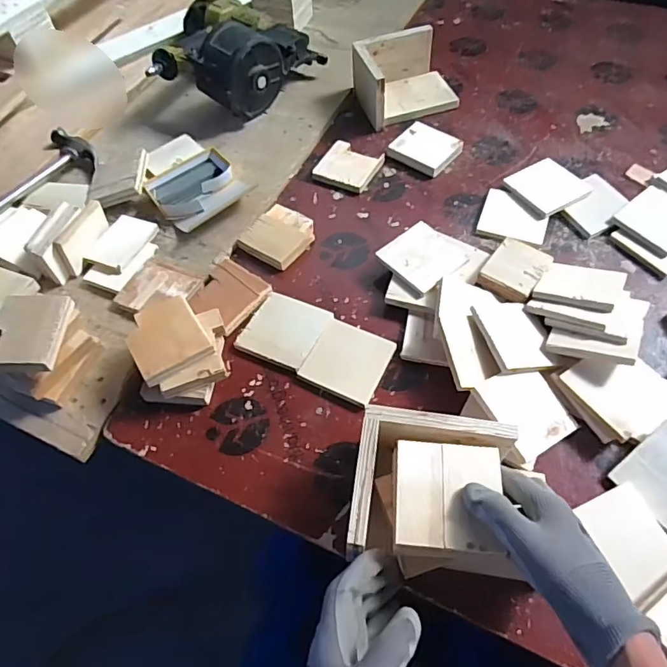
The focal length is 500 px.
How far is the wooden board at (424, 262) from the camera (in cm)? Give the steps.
Endpoints: (375, 254), (471, 251)
True span ≈ 12.6 cm
Apparent span = sqrt((471 - 375)^2 + (254 - 251)^2) = 96 px
Depth = focal length * true span / apparent span = 500 * 12.6 / 96 = 65.6 cm
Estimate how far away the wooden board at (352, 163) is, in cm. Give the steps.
Endpoints: (321, 159), (374, 177)
True span ≈ 9.0 cm
Apparent span = sqrt((374 - 321)^2 + (177 - 159)^2) = 56 px
Depth = focal length * true span / apparent span = 500 * 9.0 / 56 = 80.4 cm
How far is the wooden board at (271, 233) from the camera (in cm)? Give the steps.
Endpoints: (256, 220), (307, 250)
True span ≈ 8.5 cm
Apparent span = sqrt((307 - 256)^2 + (250 - 220)^2) = 59 px
Depth = focal length * true span / apparent span = 500 * 8.5 / 59 = 72.0 cm
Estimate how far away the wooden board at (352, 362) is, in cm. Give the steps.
Endpoints: (313, 346), (381, 380)
True span ≈ 9.2 cm
Apparent span = sqrt((381 - 313)^2 + (380 - 346)^2) = 76 px
Depth = focal length * true span / apparent span = 500 * 9.2 / 76 = 60.5 cm
